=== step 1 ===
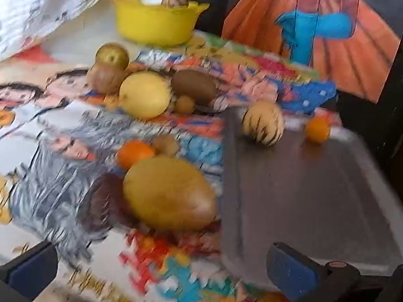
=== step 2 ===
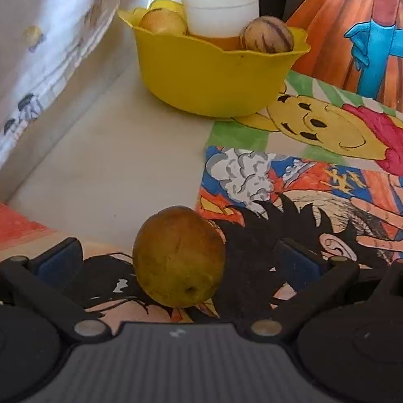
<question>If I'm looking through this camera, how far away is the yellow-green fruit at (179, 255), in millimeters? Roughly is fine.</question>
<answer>Approx. 142 mm</answer>
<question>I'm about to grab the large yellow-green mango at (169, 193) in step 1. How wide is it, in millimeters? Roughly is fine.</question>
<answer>Approx. 63 mm</answer>
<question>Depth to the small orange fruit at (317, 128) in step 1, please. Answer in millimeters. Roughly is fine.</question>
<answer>Approx. 388 mm</answer>
